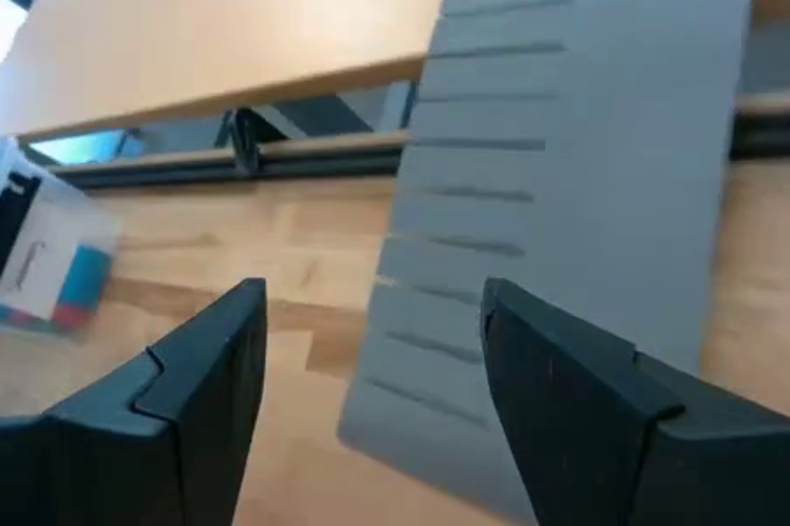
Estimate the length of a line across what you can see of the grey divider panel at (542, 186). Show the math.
Real size ≈ 18.7 cm
Opposite edges: (402, 154), (715, 226)
Size in pixels = √((715 - 402)² + (226 - 154)²) = 321 px
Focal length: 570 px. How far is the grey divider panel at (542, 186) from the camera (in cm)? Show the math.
Distance = focal length · real size / size in pixels = 570 · 18.7 / 321 = 33.2 cm
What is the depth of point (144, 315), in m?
0.540
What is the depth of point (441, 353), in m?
0.333
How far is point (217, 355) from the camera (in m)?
0.072
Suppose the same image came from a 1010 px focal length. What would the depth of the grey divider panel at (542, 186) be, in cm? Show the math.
Distance = focal length · real size / size in pixels = 1010 · 18.7 / 321 = 58.8 cm
